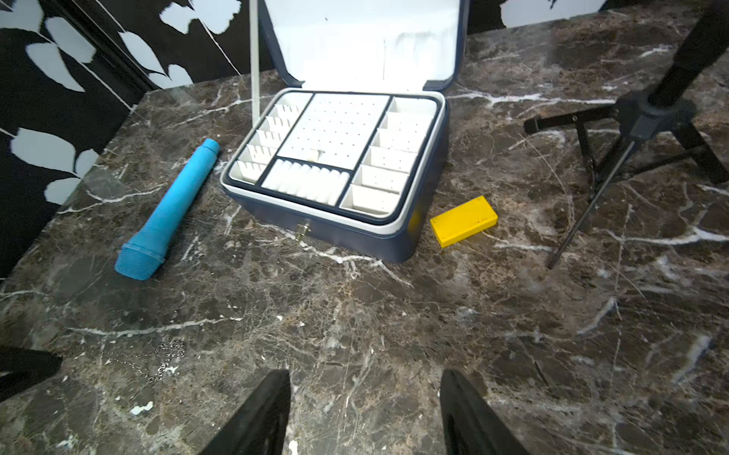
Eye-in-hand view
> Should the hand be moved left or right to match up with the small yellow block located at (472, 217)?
Going by the photo, right.
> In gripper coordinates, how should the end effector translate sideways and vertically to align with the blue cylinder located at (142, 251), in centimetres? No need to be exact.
Move 29cm left and 8cm down.
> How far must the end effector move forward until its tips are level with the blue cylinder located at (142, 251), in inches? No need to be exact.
Approximately 9in.
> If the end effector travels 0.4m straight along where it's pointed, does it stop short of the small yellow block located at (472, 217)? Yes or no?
No
